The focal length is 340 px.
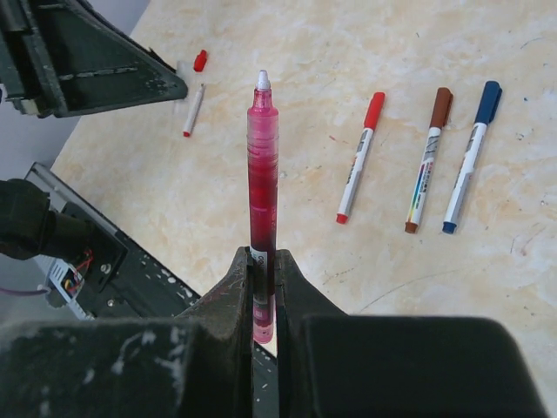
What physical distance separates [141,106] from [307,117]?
32.9cm

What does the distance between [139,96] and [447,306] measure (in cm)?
27.8

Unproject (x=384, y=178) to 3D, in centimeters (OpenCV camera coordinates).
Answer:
(10.1, -3.1, 32.5)

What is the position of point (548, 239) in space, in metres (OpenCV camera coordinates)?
(0.199, 0.021, 0.248)

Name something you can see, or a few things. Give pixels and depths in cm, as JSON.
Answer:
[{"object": "short uncapped pen", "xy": [193, 109], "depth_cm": 49.3}, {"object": "red translucent pen", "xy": [262, 174], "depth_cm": 10.6}, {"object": "loose red cap", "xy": [200, 60], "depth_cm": 51.9}]

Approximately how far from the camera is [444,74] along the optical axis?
329 mm

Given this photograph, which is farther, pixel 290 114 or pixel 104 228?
pixel 104 228

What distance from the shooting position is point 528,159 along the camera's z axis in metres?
0.271

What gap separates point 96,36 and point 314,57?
10.80 inches

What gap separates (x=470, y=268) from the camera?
10.49 inches

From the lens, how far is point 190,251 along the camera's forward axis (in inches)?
16.34

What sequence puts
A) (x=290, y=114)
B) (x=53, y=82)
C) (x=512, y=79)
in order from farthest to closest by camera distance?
1. (x=290, y=114)
2. (x=512, y=79)
3. (x=53, y=82)

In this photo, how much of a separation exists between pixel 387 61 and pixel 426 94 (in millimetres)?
65

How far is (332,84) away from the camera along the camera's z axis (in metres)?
0.392

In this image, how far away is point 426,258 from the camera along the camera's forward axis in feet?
0.932

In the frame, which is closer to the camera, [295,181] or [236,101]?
[295,181]

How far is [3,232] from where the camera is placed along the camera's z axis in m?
0.390

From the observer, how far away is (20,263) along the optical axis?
595 mm
